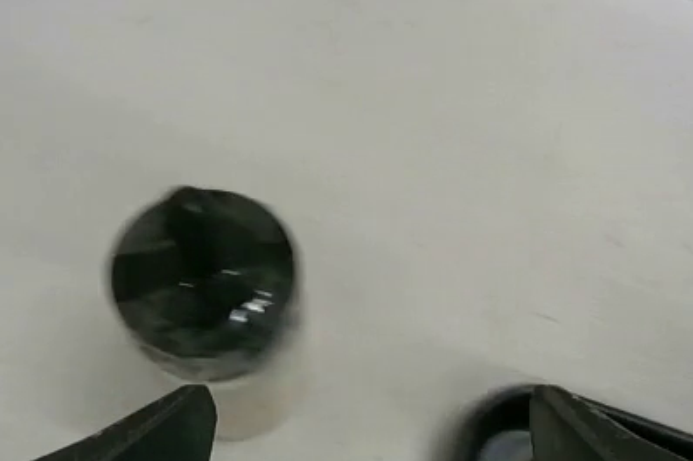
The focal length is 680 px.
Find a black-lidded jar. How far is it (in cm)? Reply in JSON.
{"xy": [204, 265], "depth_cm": 22.0}
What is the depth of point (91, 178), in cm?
35.3
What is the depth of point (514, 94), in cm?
41.4
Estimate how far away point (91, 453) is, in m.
0.10
